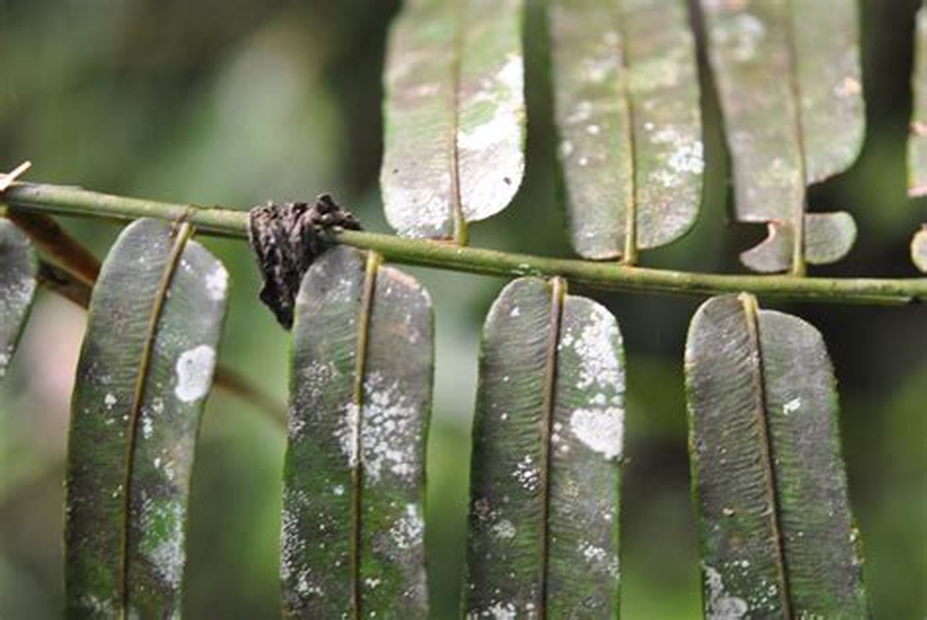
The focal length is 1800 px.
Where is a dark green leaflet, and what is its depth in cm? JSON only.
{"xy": [139, 423], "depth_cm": 34.2}
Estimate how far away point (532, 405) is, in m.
0.34
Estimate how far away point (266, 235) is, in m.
0.35
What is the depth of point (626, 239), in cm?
37.0
